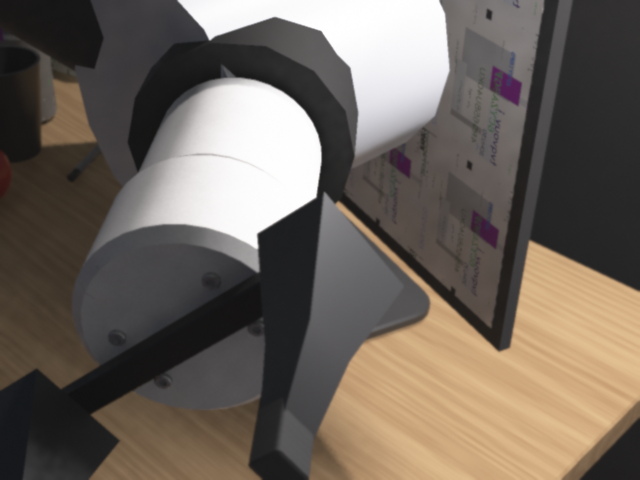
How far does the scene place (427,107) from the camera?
40.8 cm

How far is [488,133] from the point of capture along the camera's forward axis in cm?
49.0

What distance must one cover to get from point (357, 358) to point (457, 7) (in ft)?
1.007

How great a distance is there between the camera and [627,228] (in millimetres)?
1099

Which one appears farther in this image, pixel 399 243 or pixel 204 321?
pixel 399 243

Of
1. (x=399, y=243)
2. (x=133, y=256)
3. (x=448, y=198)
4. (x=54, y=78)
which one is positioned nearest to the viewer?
(x=133, y=256)

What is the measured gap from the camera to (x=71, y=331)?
0.726 meters

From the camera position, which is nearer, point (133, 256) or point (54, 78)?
point (133, 256)

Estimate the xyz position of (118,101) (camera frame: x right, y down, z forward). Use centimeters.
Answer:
(-8.1, -5.5, 37.9)

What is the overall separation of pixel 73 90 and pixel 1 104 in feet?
0.634

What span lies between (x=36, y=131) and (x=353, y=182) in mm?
434

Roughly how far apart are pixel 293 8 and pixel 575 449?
0.410 meters

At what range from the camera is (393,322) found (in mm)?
731

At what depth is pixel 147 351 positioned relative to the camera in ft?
0.827

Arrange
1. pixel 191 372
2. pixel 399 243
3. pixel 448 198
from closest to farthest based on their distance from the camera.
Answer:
pixel 191 372 < pixel 448 198 < pixel 399 243

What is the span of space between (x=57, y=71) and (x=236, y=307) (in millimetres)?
957

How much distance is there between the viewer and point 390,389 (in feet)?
2.236

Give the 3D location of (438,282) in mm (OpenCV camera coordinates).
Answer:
(71, 26, 572)

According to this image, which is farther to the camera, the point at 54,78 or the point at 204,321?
the point at 54,78

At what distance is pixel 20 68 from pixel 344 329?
0.819 m

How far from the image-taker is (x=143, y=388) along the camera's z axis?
26.8 centimetres

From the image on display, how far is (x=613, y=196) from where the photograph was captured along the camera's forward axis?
1.095 m

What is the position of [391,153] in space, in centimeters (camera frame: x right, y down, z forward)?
(4.4, -5.3, 58.3)
